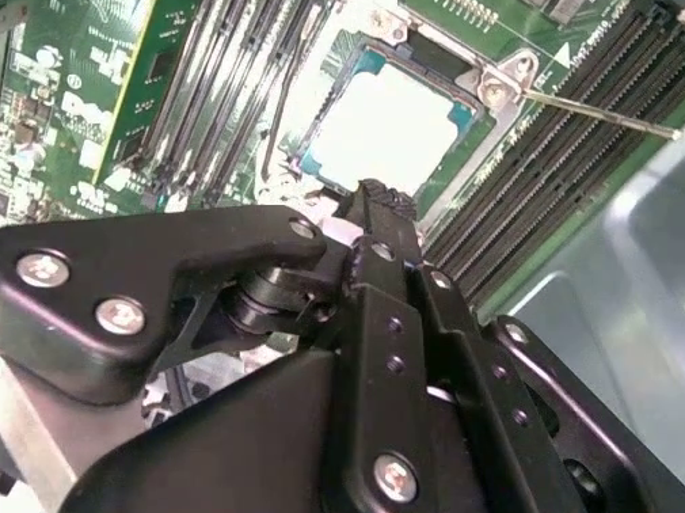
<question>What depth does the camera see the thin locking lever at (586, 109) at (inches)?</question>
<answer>7.5</answer>
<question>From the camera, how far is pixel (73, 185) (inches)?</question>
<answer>8.9</answer>
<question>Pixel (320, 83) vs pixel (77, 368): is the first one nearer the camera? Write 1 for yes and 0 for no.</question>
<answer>0</answer>
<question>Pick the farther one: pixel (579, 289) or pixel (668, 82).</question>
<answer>pixel (579, 289)</answer>
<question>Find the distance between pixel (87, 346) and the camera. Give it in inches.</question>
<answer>2.4</answer>
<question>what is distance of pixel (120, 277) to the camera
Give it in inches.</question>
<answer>2.9</answer>
